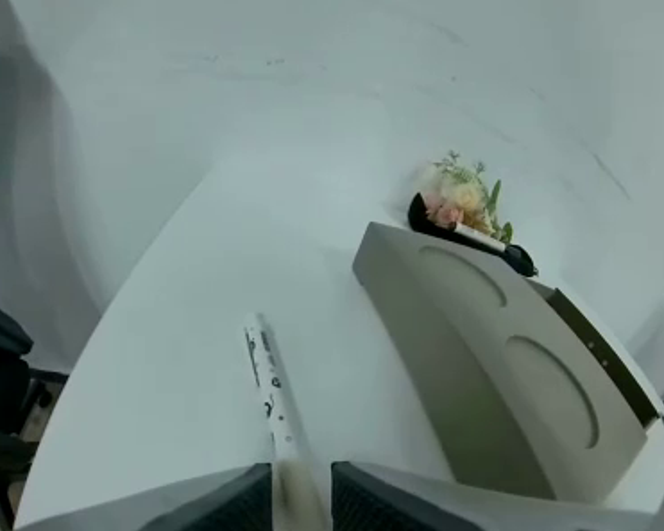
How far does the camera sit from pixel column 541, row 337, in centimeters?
16.8 cm.

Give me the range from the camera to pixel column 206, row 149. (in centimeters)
41.5 cm.

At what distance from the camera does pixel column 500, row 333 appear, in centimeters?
15.8 cm.

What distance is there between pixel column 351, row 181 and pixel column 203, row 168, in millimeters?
253 mm.

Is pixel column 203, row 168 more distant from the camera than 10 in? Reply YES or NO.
YES.

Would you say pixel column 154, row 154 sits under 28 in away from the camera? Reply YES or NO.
YES.

